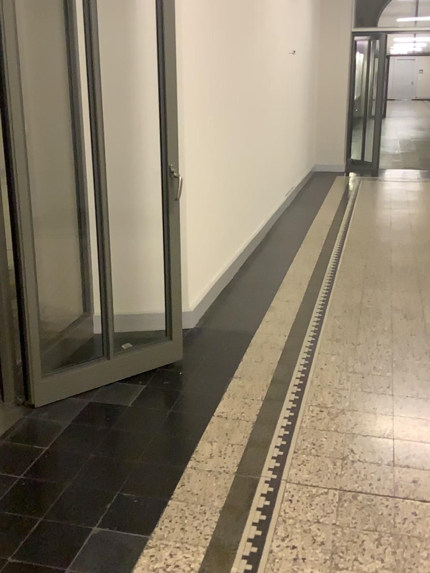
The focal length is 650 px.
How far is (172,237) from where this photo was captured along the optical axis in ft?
10.9

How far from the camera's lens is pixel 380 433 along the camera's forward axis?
284 cm

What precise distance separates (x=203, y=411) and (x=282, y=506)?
74 centimetres

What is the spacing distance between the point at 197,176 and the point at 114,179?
0.58 meters

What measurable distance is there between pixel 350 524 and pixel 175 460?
2.43 ft

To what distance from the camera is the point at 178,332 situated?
11.5 ft

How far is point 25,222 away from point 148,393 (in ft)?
3.33

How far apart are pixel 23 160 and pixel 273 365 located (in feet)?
5.46

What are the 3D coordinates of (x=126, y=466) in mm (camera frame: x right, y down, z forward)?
(-345, 705, 2622)

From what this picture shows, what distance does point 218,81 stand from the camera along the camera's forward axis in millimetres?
4266

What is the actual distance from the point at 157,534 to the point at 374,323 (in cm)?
225

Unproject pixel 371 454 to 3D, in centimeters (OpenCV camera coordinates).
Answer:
(64, 69, 269)

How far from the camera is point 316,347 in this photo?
12.2 ft

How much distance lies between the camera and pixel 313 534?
7.39ft

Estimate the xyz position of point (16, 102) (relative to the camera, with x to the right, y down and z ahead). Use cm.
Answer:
(-82, -76, 266)

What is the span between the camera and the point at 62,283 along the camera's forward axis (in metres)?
3.83

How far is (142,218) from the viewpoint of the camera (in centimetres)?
371

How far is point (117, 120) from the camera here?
140 inches
